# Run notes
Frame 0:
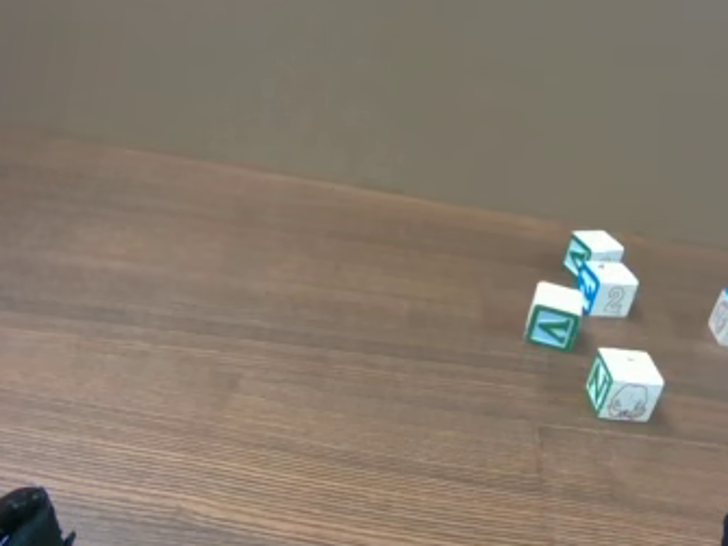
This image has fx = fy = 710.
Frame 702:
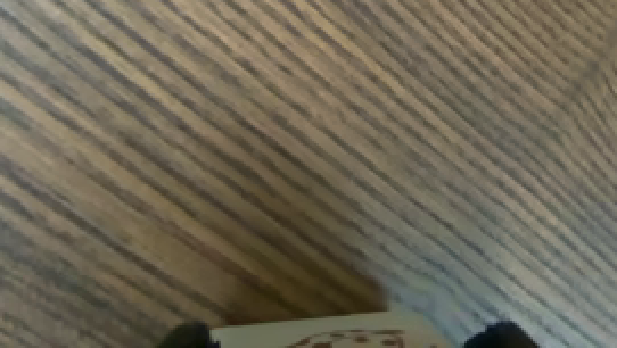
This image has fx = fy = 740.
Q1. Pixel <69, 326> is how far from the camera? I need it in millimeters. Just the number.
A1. 103

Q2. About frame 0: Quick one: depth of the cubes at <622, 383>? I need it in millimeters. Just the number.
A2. 373

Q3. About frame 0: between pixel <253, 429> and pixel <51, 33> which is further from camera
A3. pixel <51, 33>

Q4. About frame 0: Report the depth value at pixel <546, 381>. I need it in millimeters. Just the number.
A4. 410

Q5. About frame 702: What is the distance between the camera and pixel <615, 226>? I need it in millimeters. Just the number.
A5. 129

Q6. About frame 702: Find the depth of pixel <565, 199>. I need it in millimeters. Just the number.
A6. 125

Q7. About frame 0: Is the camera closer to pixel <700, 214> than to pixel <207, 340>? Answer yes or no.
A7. no

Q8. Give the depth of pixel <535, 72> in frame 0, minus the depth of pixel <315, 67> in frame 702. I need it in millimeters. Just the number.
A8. 452

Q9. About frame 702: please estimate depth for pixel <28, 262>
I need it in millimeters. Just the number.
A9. 100

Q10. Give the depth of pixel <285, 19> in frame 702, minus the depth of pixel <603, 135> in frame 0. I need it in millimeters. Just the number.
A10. -472

